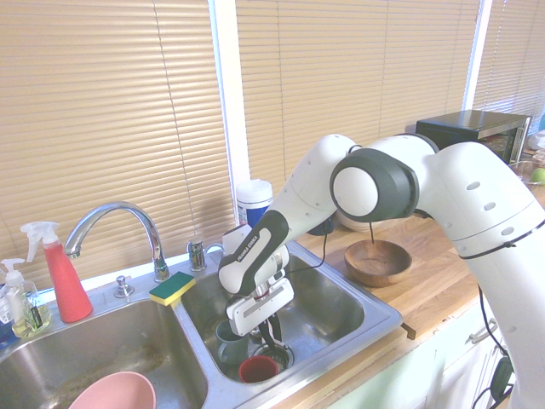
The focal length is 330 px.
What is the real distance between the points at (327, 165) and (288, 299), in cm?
50.5
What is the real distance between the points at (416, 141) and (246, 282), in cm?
42.5
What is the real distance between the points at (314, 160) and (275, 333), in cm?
54.9
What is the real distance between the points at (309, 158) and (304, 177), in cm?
3.4
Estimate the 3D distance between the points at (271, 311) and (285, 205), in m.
0.393
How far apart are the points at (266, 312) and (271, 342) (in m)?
0.089
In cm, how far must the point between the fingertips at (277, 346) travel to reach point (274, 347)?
1.6
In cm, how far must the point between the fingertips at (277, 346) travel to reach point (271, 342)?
3.0
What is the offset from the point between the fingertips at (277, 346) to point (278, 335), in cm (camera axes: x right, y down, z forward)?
0.2, -3.4, -0.9
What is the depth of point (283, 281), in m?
0.913
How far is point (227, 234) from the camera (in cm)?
83.0
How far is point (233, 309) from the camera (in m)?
0.826
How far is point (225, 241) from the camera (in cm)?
83.9
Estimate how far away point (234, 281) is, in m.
0.708
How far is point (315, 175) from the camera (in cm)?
56.3
